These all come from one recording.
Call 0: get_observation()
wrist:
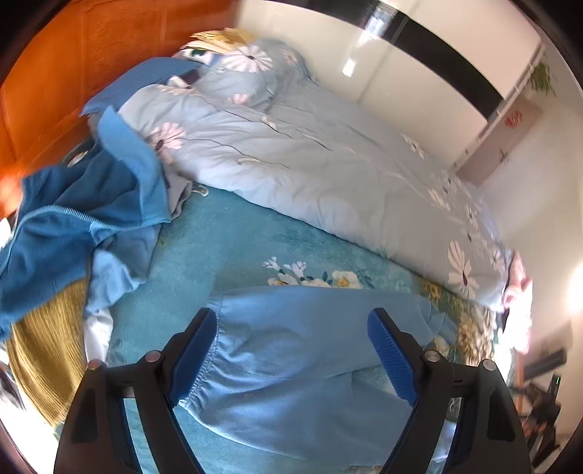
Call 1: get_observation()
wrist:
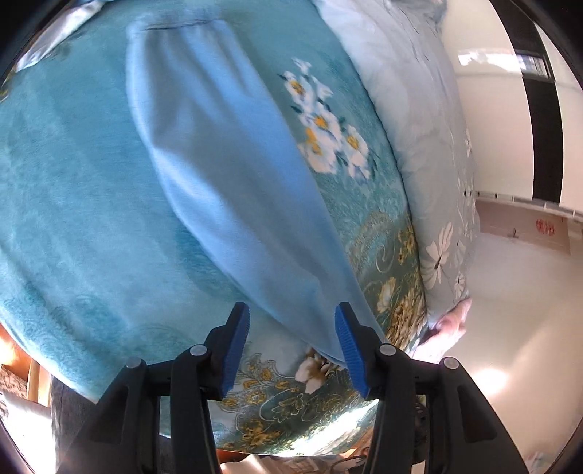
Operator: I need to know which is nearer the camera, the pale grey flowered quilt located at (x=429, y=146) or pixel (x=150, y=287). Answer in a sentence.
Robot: When the pale grey flowered quilt located at (x=429, y=146) and pixel (x=150, y=287) are compared by distance to the camera, the closer is pixel (x=150, y=287).
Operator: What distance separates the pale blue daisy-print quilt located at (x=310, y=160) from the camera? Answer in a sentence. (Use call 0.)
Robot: From the lens, the pale blue daisy-print quilt located at (x=310, y=160) is about 54 centimetres away.
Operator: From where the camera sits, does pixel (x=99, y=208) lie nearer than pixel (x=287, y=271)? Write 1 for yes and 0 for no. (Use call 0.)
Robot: 1
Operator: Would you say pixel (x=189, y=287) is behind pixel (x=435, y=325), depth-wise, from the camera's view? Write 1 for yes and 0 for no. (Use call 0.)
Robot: 0
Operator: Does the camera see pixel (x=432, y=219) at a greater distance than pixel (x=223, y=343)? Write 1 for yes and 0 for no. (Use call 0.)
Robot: 1
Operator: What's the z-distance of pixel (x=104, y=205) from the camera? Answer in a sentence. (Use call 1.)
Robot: From where the picture was taken, pixel (x=104, y=205) is about 15 centimetres away.
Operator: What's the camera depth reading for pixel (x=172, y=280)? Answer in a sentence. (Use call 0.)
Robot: The camera sees pixel (x=172, y=280) at a depth of 33 centimetres.
